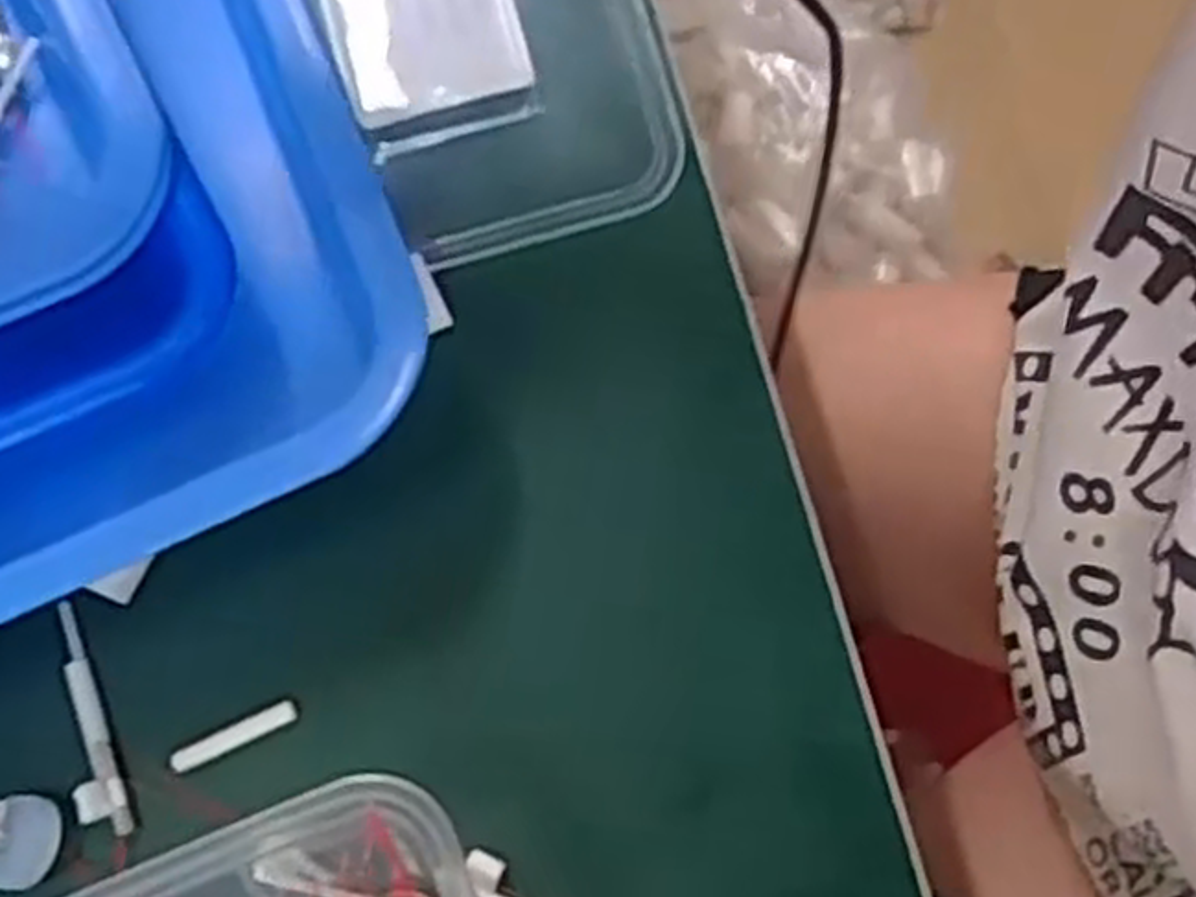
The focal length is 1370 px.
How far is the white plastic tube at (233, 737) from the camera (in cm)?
33.1
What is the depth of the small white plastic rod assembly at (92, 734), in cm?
33.2
